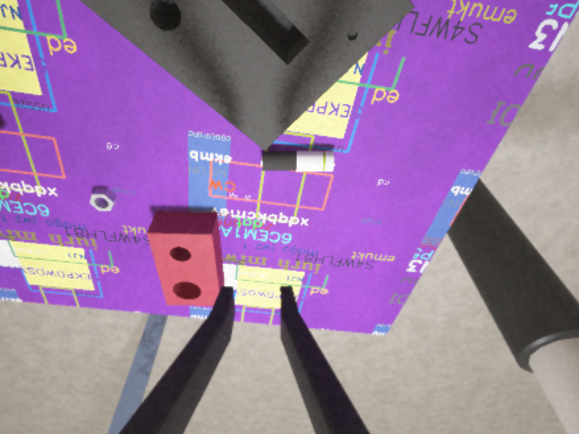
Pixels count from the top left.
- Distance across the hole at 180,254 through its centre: 0.017 m
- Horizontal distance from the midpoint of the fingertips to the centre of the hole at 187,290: 0.146 m
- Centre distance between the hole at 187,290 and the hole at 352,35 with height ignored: 0.241 m
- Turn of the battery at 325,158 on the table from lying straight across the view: 1°
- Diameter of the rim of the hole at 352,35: 0.005 m
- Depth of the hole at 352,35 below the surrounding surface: 0.003 m
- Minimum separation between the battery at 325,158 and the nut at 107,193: 0.120 m
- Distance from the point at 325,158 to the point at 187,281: 0.158 m
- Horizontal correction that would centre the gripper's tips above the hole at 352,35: 0.094 m
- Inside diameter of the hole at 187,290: 0.025 m
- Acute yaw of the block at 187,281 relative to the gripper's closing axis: 88°
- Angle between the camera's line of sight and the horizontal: 50°
